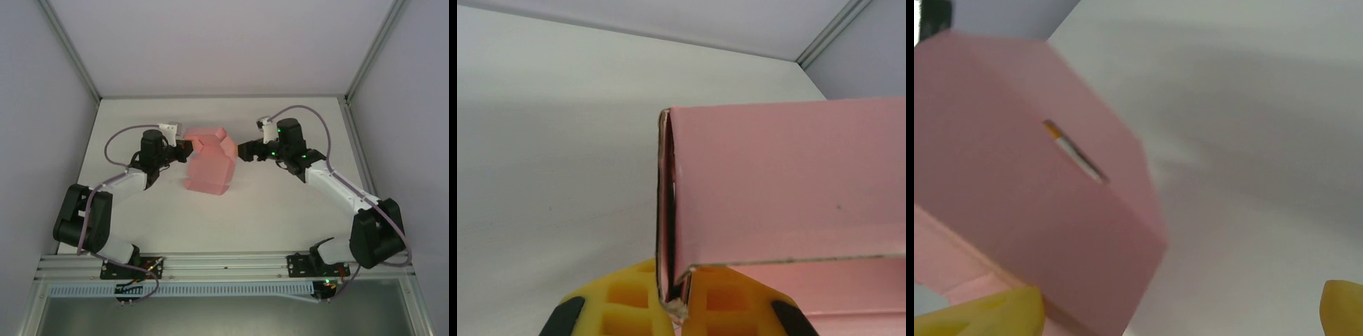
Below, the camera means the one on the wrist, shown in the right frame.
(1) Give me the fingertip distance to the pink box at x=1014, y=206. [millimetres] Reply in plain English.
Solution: Approximately 59mm.
